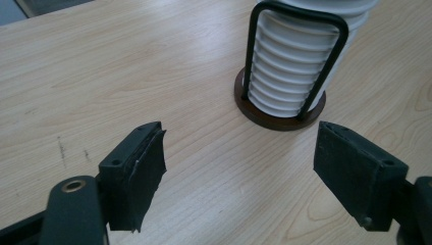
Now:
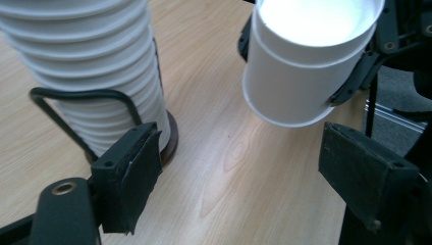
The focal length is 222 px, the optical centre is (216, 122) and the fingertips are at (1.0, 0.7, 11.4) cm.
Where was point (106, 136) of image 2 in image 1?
[285, 72]
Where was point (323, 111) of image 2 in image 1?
out of view
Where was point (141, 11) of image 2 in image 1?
out of view
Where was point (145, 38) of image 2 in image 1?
out of view
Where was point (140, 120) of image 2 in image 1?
[332, 64]
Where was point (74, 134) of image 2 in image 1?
[250, 64]
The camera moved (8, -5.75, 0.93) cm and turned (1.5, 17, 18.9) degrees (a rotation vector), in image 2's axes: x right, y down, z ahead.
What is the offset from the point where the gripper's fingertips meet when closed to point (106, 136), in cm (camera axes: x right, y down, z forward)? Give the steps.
Same point in image 1: (285, 72)
Lens distortion: small
With the camera's turn undone = (285, 72) rotated by (-1.5, -17, -18.9) degrees = (200, 71)
Parallax in x = 200 - 106 = 94 px
Pixels from centre = 200 - 216 = -16 px
Depth = (focal length * move right - pixels from centre * move ahead) / parallax = (222 * 8 - (-16) * 0.93) / 94 = (1776 - (-14.88)) / 94 = 1790.88 / 94 = 19.1 cm
Right of the camera = (x - centre x) * depth / focal length = (106 - 216) * 19.1 / 222 = -9.5 cm
Down from the camera = (y - centre y) * depth / focal length = (136 - 122) * 19.1 / 222 = 1.2 cm
From the fingertips = (right, down, depth) - fingertips = (-9.5, 1.2, 19.1) - (1.0, 0.7, 11.4) = (-10.5, 0.5, 7.7) cm
Between the fingers? no
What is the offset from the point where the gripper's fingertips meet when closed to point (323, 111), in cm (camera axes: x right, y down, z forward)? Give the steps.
Same point in image 1: out of view, so can't triangulate
Depth ~ 17.2 cm
Right of the camera = (x - centre x) * depth / focal length = (323 - 216) * 17.2 / 222 = 8.3 cm
Down from the camera = (y - centre y) * depth / focal length = (111 - 122) * 17.2 / 222 = -0.9 cm
From the fingertips = (right, down, depth) - fingertips = (8.3, -0.9, 17.2) - (1.0, 0.7, 11.4) = (7.3, -1.6, 5.8) cm
Between the fingers? no
